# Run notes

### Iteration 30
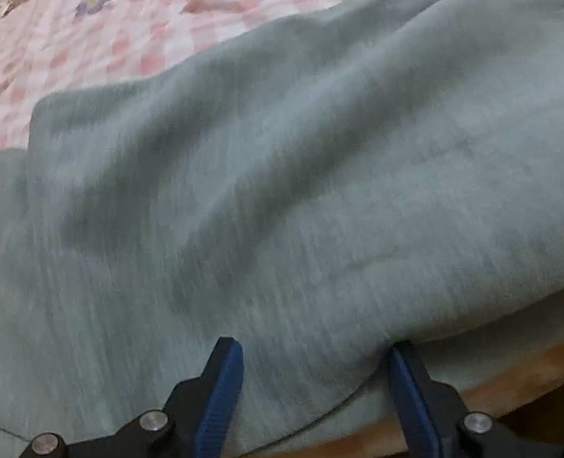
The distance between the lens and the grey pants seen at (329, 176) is 142 millimetres.

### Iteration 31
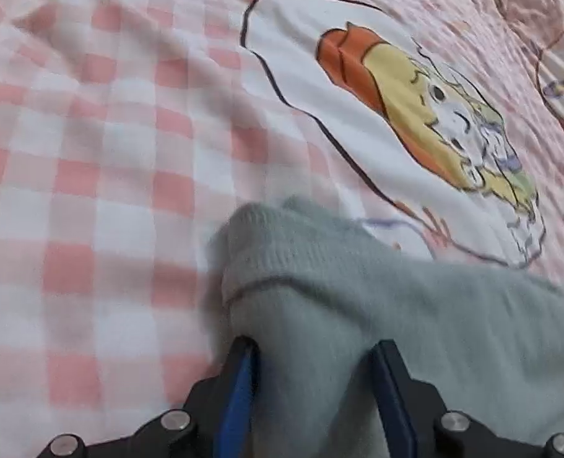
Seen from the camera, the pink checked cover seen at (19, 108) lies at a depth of 122 millimetres.
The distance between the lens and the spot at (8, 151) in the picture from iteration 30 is 169 millimetres.
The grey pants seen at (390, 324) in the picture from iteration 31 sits 126 millimetres from the camera.
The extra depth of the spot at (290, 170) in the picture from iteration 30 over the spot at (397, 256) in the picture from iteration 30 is 23 millimetres.
